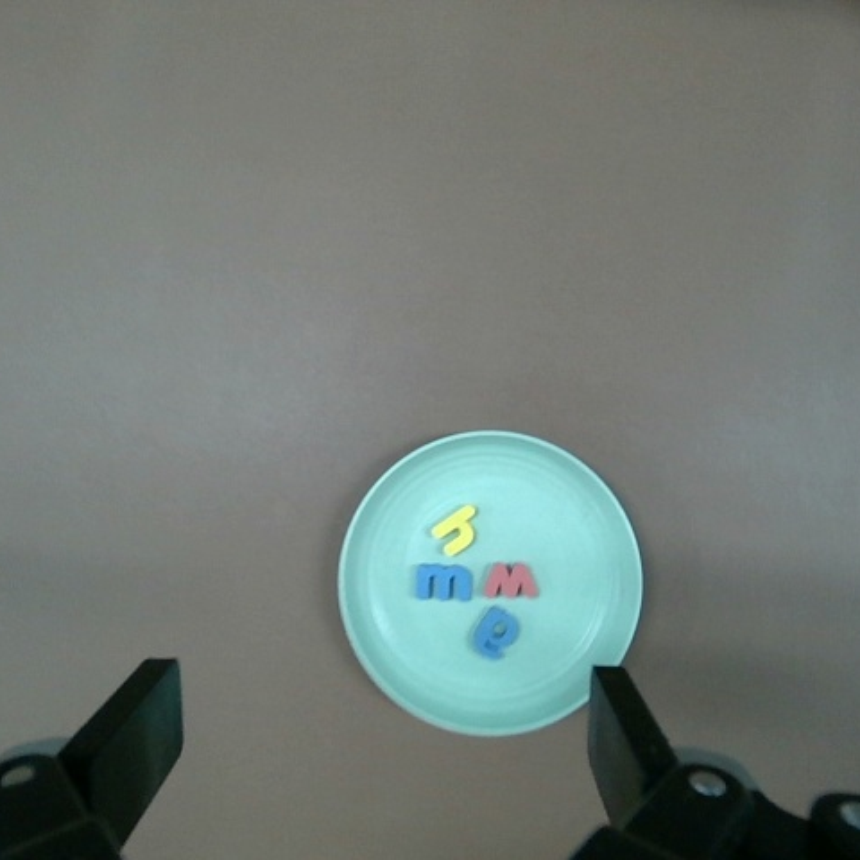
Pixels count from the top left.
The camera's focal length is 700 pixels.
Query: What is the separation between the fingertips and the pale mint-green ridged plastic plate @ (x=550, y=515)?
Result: About 13 in
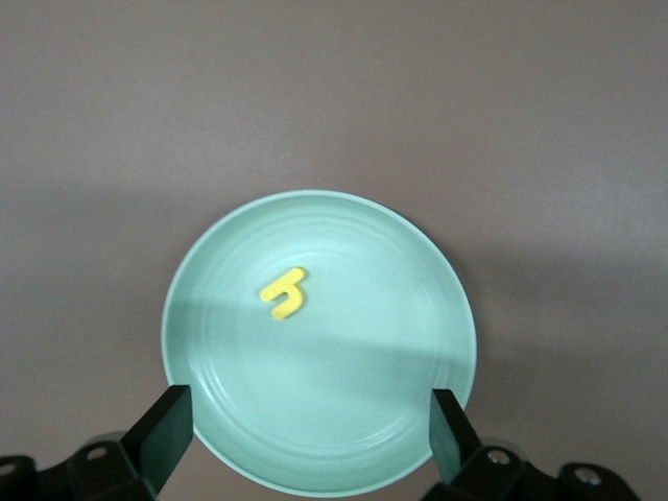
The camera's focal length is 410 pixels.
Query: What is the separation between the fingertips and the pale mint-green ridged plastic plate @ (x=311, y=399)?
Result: About 5 in
